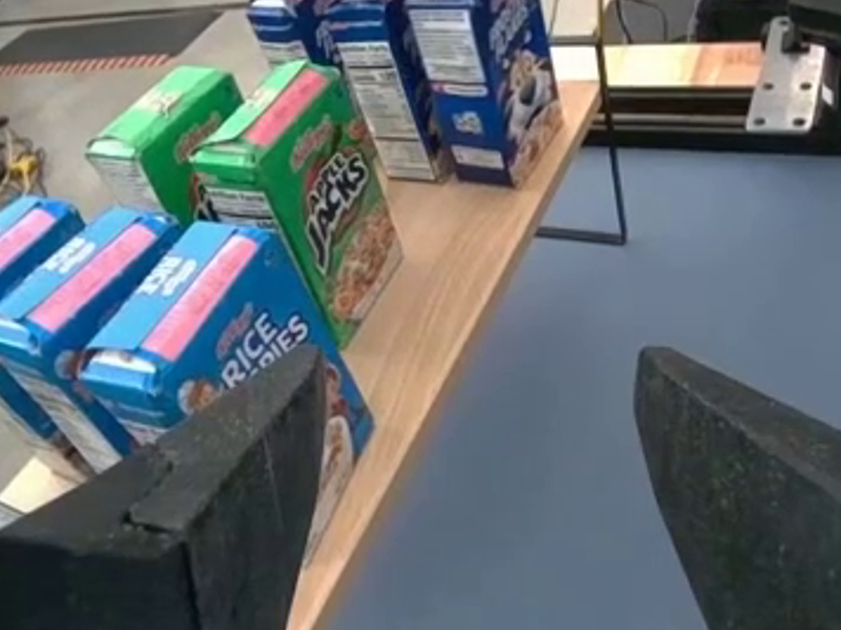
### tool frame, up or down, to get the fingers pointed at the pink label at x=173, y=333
In gripper coordinates, the vertical direction toward the pink label at x=173, y=333 is down.

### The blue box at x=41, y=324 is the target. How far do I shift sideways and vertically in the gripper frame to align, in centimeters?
The alignment correction needed for the blue box at x=41, y=324 in the end effector's frame is 14.2cm left and 6.3cm down.

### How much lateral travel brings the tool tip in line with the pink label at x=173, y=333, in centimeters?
Centering the tool tip on the pink label at x=173, y=333 calls for a sideways translation of 8.7cm left.

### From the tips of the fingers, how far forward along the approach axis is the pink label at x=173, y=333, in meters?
For the fingertips to be even with the pink label at x=173, y=333, the arm must advance 0.124m.

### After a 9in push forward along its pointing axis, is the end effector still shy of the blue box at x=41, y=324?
no

